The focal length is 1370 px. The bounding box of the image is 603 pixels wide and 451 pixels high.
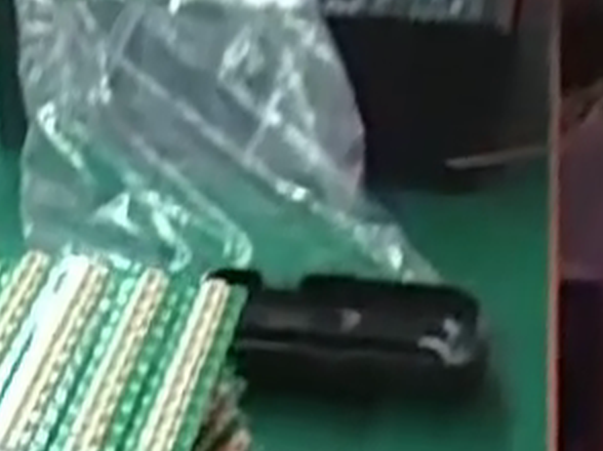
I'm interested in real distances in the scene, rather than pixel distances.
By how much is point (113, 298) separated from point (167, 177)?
20.4 cm

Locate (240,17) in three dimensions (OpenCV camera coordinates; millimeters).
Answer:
(-27, -91, 609)

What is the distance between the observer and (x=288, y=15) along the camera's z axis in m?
0.609

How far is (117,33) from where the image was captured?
0.614m

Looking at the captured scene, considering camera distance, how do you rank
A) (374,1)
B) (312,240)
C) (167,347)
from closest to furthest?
(167,347) → (312,240) → (374,1)

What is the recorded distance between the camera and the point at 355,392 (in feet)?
1.684

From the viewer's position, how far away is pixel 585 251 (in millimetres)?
1178

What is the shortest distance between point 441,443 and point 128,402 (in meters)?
0.185

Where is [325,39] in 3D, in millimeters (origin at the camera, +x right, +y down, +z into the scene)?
(10, -80, 602)

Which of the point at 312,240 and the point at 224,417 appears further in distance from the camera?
the point at 312,240

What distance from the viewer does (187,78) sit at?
0.597 m

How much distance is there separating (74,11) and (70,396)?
29.7 centimetres

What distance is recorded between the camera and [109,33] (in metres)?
0.613

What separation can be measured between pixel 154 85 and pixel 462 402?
193 millimetres

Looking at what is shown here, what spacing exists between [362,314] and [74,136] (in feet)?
0.494

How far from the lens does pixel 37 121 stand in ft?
1.984

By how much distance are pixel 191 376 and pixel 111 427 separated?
1.11 inches

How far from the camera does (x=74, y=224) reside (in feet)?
1.850

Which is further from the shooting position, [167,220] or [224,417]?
[167,220]

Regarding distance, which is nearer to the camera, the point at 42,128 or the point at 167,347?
the point at 167,347

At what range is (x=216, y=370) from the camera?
376mm

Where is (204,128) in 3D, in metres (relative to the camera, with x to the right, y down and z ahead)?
(-0.042, -0.042, 0.592)

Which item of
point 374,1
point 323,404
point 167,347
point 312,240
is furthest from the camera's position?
point 374,1
